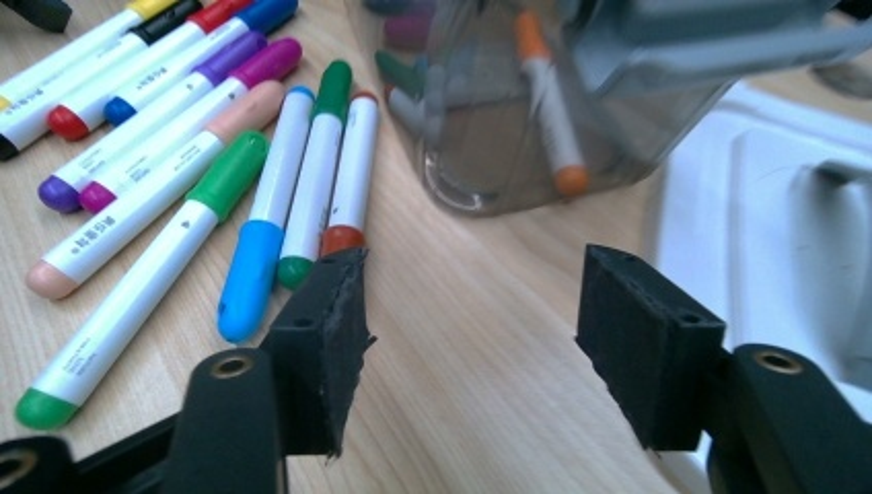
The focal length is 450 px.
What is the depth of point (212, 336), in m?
0.166
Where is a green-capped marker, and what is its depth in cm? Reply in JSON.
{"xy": [309, 208], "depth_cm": 18.6}
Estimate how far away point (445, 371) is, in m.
0.167
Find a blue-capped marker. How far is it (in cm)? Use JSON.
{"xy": [243, 301], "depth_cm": 15.9}
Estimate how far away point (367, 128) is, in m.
0.216
